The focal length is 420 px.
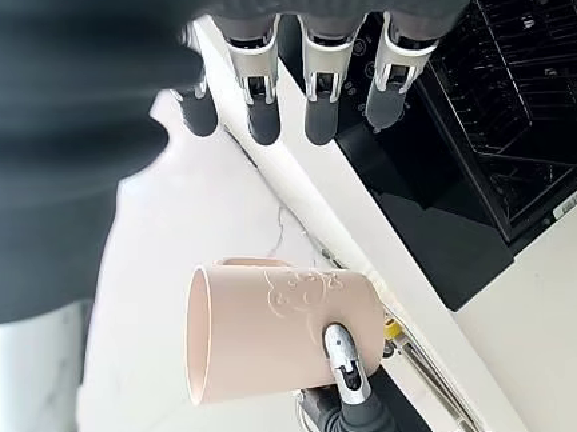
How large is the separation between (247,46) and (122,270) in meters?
0.917

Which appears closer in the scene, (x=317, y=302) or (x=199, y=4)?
(x=199, y=4)

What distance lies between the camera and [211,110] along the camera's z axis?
0.165 metres

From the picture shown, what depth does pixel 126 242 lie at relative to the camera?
0.930 m

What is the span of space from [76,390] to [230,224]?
913 mm

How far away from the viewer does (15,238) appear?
0.053 metres

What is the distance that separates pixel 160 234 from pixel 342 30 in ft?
2.907

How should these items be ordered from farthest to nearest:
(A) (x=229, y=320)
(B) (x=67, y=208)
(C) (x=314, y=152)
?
(C) (x=314, y=152) > (A) (x=229, y=320) > (B) (x=67, y=208)

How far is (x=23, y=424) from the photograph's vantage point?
64mm

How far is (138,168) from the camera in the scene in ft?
0.215

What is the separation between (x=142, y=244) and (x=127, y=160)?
934mm

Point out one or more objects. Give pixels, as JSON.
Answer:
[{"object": "pulled-out black rack", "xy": [522, 122]}]

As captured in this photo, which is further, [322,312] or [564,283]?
[564,283]

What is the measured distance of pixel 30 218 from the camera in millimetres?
53

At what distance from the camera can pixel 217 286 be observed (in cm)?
25.9

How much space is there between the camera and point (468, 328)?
53.5cm

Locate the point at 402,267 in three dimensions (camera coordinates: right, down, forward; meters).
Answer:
(0.117, 0.052, 0.432)

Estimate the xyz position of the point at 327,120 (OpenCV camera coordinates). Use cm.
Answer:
(1.6, -3.8, 16.4)
